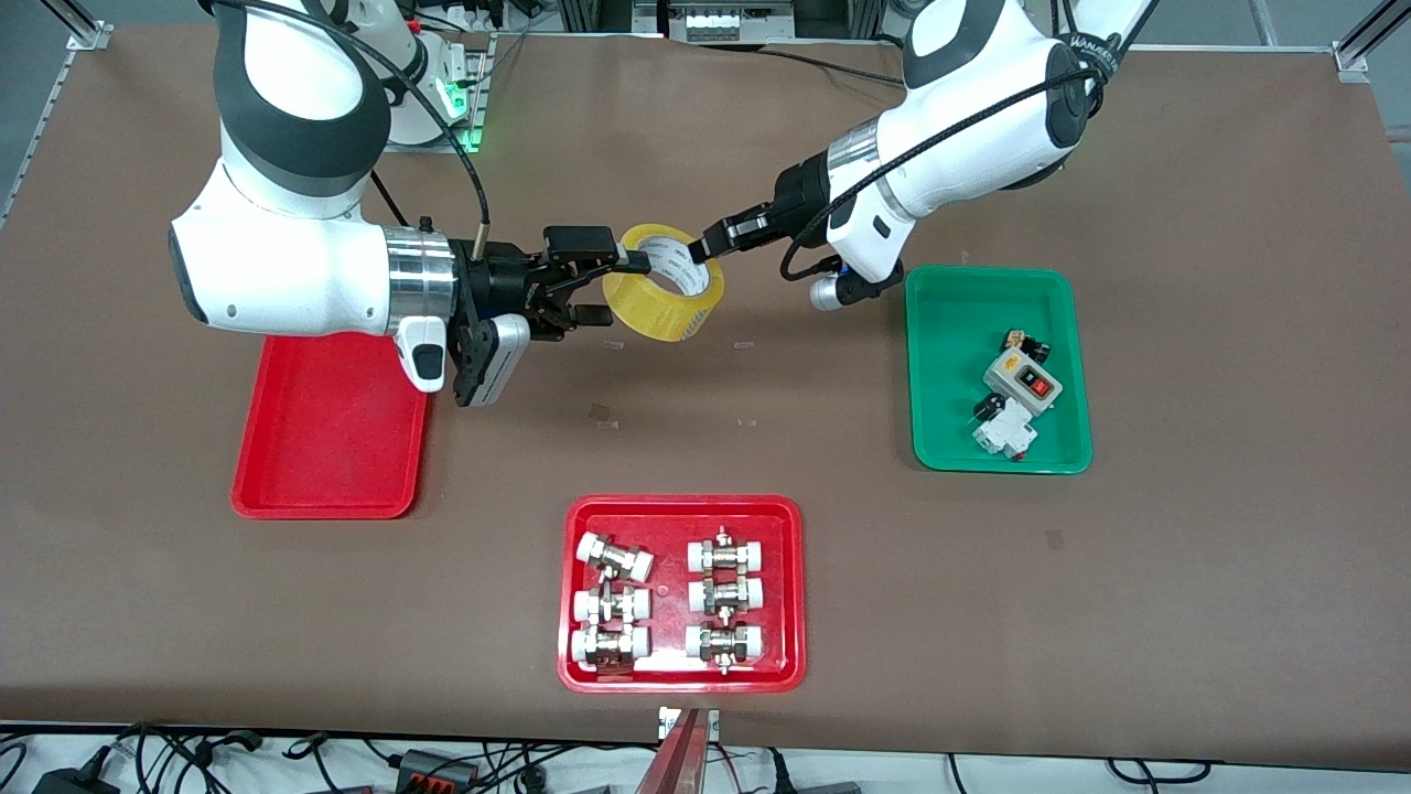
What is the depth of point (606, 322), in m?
0.720
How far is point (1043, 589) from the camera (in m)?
1.025
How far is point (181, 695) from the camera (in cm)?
97.7
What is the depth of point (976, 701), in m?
0.977
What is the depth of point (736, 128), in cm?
127.1
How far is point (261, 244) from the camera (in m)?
0.492
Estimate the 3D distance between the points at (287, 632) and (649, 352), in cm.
65.2
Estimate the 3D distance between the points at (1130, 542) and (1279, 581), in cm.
21.0
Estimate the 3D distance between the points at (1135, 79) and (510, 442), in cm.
128.8
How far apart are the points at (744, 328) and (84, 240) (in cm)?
112.4
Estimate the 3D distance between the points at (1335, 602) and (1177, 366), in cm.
38.7
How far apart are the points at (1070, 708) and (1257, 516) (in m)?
0.409
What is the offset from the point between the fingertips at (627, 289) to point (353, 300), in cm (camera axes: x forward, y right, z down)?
-16.6, -18.4, 3.3
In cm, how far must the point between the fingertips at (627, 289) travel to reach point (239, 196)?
31.7
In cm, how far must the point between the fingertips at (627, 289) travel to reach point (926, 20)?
33.8
